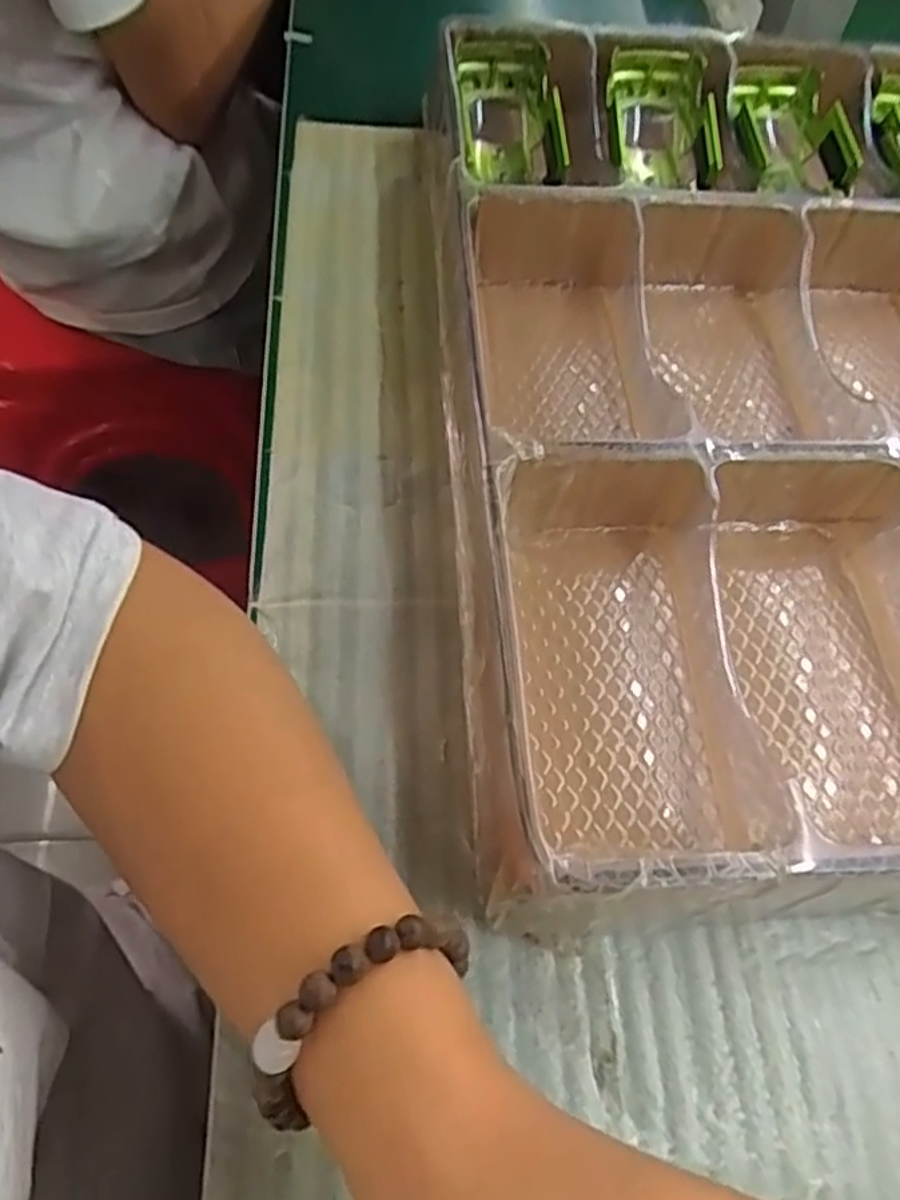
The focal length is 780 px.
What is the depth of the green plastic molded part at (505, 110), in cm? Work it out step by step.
Opposite edges: (514, 35), (513, 184)
Real size: about 8.2 cm
Size in the image = sqrt((514 - 513)^2 + (184 - 35)^2) = 149 px
Depth = focal length * real size / size in the image = 780 * 8.2 / 149 = 42.9 cm
